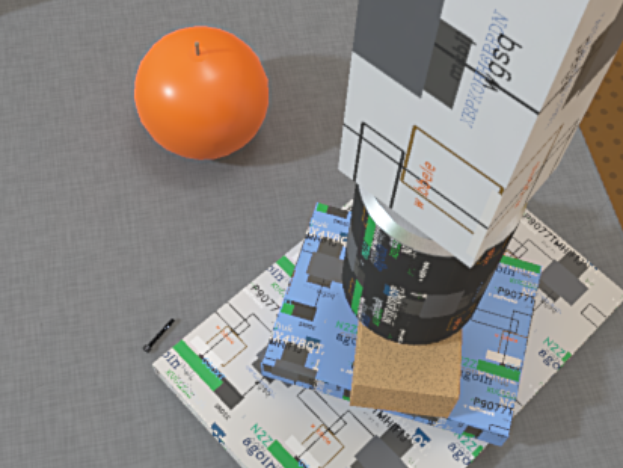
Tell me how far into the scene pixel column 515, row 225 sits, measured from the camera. 14.6 inches
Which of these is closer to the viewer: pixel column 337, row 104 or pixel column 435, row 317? pixel column 435, row 317
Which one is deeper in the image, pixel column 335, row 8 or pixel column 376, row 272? pixel column 335, row 8
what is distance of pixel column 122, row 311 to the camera 21.2 inches
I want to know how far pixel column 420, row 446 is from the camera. 19.4 inches
